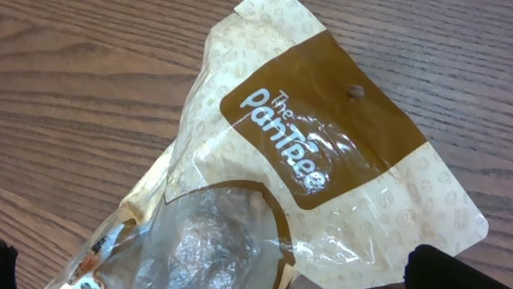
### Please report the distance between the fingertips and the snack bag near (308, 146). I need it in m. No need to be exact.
0.09

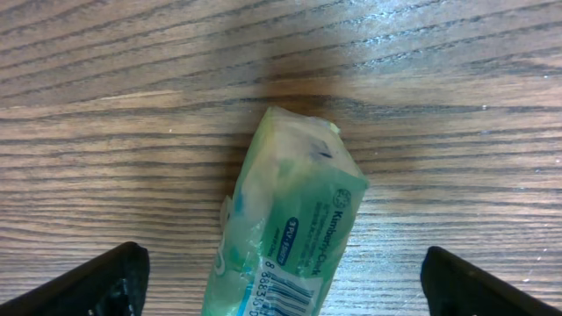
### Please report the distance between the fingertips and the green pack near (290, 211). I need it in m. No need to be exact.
0.04

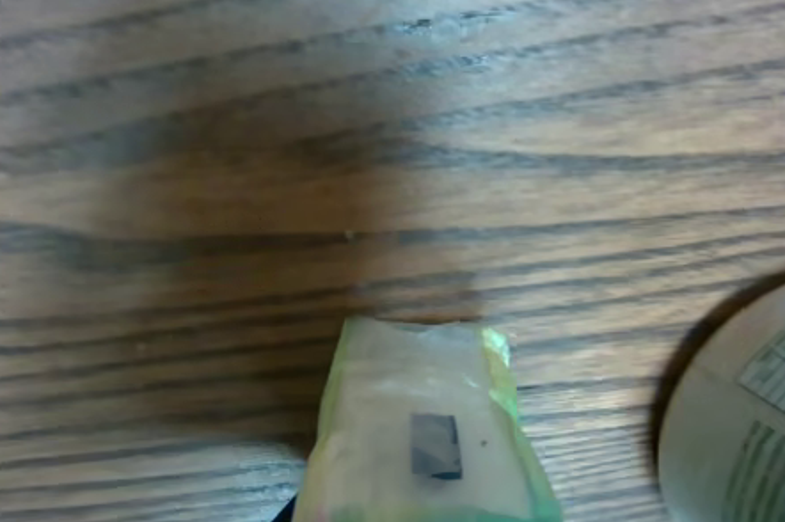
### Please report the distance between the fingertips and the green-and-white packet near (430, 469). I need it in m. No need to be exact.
0.03

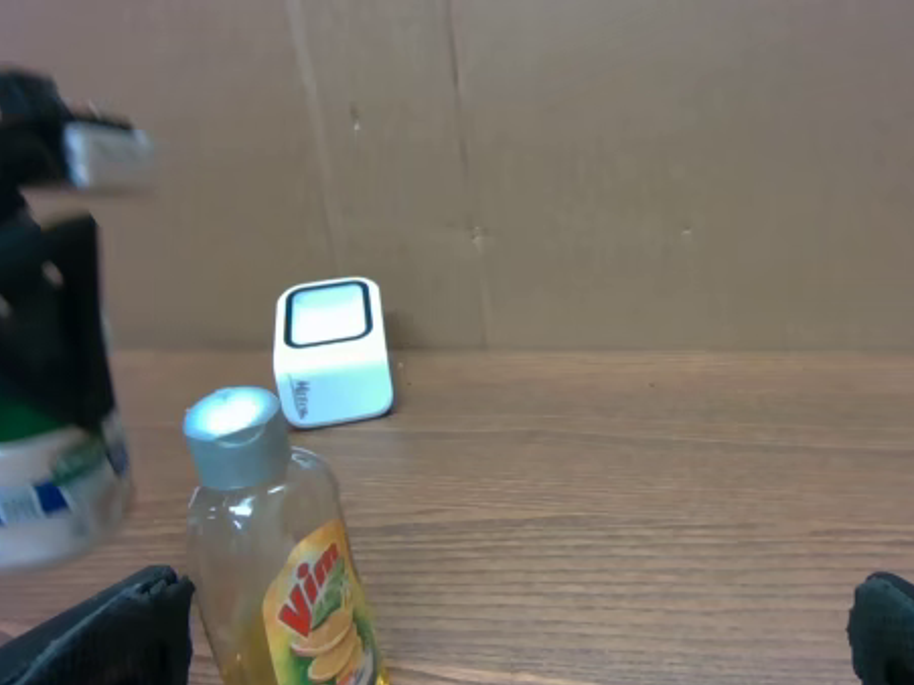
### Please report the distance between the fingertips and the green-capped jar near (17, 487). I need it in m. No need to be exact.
0.24

